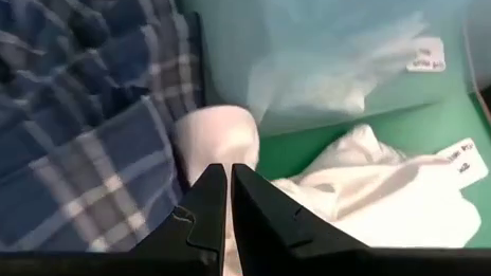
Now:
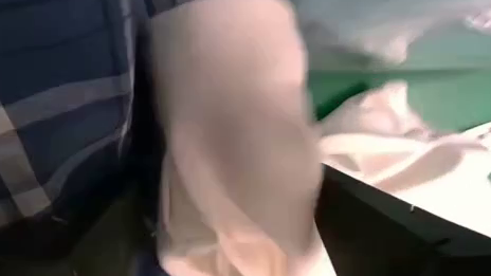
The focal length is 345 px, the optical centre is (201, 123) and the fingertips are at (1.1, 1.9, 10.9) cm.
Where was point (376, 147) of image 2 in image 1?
[351, 175]
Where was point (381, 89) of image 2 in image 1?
[351, 133]
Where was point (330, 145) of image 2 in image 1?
[315, 178]
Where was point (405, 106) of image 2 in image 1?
[374, 142]
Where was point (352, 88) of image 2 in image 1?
[336, 134]
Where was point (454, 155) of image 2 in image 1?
[414, 171]
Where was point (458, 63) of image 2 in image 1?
[418, 101]
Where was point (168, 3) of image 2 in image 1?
[183, 112]
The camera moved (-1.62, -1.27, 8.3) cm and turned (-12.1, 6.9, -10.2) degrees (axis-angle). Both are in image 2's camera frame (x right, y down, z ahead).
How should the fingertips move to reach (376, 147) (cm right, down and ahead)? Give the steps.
Same point in image 1: (351, 175)
Lens distortion: small
With the camera's turn undone = (351, 175) rotated by (12.1, -6.9, 10.2) degrees = (298, 122)
Disparity in x = 298 - 376 = -78 px
Pixels from centre = 298 - 201 = 97 px
Depth = (focal length * move right - pixels from centre * move ahead) / disparity = (345 * (-1.62) - 97 * 8.3) / (-78) = (-558.9 - 805.1) / (-78) = -1364 / (-78) = 17.5 cm
Right of the camera = (x - centre x) * depth / focal length = (376 - 201) * 17.5 / 345 = 8.9 cm
Down from the camera = (y - centre y) * depth / focal length = (147 - 123) * 17.5 / 345 = 1.2 cm
Offset = (right, down, depth) - fingertips = (8.9, 1.2, 17.5) - (1.1, 1.9, 10.9) = (7.8, -0.7, 6.6) cm
Between the fingers? no
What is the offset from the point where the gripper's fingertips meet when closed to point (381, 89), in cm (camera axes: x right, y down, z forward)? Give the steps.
Same point in image 1: (351, 133)
Lens distortion: small
With the camera's turn undone = (351, 133) rotated by (12.1, -6.9, 10.2) degrees = (307, 83)
Disparity in x = 307 - 381 = -74 px
Pixels from centre = 307 - 201 = 106 px
Depth = (focal length * move right - pixels from centre * move ahead) / disparity = (345 * (-1.62) - 106 * 8.3) / (-74) = (-558.9 - 879.8) / (-74) = -1438.7 / (-74) = 19.4 cm
Right of the camera = (x - centre x) * depth / focal length = (381 - 201) * 19.4 / 345 = 10.1 cm
Down from the camera = (y - centre y) * depth / focal length = (89 - 123) * 19.4 / 345 = -1.9 cm
Offset = (right, down, depth) - fingertips = (10.1, -1.9, 19.4) - (1.1, 1.9, 10.9) = (9.0, -3.8, 8.5) cm
Between the fingers? no
